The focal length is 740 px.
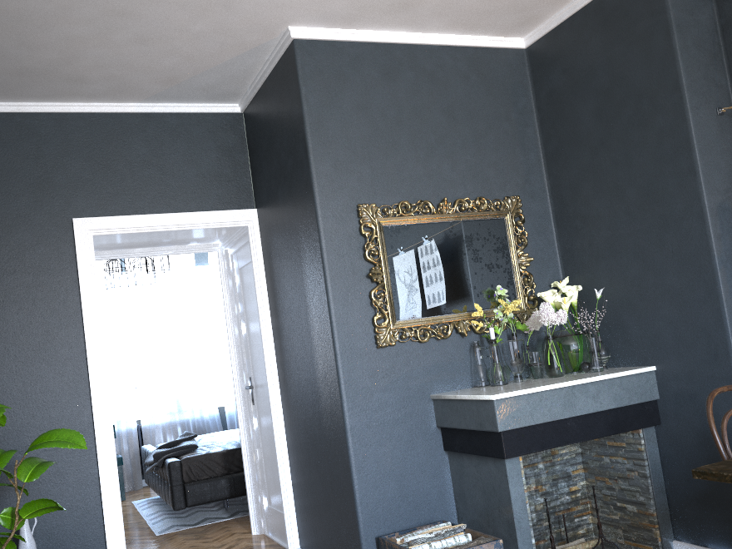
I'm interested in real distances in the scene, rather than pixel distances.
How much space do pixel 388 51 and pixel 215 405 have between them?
237 inches

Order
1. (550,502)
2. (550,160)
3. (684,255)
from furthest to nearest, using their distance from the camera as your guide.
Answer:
(550,160) > (550,502) > (684,255)

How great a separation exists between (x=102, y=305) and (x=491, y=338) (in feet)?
20.1

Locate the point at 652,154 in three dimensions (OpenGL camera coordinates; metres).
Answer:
(1.43, 0.60, -3.69)

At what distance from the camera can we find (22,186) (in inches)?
172

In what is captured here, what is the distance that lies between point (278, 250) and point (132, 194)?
39.0 inches

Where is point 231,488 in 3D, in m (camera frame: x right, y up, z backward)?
(-1.15, -1.83, -6.28)

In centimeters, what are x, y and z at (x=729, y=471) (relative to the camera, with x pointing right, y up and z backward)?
(115, -62, -232)

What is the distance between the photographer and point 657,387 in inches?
149

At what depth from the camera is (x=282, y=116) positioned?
166 inches

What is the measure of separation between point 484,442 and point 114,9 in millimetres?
2708

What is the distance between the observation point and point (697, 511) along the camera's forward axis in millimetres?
3625

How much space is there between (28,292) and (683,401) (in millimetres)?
3639

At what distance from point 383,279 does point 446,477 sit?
3.63 feet

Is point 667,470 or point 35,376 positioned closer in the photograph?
point 667,470

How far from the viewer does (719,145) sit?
3.52 metres

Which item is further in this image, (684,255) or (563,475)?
(563,475)

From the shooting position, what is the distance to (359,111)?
13.2ft

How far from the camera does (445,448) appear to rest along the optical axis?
12.9ft

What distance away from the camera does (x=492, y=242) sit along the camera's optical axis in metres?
4.23

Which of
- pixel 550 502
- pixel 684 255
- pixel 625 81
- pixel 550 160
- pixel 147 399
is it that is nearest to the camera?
pixel 684 255

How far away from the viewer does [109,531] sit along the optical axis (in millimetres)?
4247
